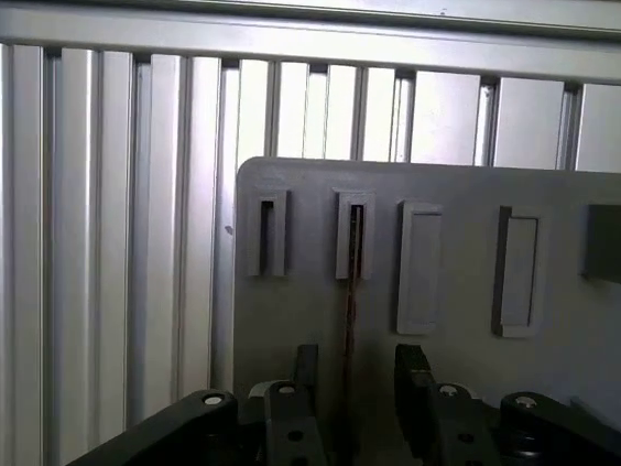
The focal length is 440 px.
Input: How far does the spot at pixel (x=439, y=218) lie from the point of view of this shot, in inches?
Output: 7.3
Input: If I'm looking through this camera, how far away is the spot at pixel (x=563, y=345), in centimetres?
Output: 19.9
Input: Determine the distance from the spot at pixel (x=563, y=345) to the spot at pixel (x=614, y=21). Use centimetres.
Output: 15.1
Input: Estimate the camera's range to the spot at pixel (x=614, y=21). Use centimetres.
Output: 19.6
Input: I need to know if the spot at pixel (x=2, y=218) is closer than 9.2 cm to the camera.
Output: no
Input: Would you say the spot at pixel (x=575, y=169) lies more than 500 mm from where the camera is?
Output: no
